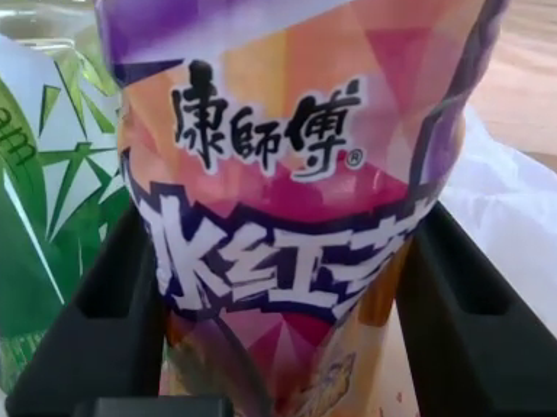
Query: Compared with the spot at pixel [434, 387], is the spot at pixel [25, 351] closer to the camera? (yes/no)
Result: no
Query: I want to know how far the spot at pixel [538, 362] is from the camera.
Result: 7 centimetres
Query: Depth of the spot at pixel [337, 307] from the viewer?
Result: 8 centimetres
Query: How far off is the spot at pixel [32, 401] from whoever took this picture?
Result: 7 centimetres
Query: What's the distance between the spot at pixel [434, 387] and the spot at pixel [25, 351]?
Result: 12 centimetres
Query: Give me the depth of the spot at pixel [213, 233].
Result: 7 centimetres
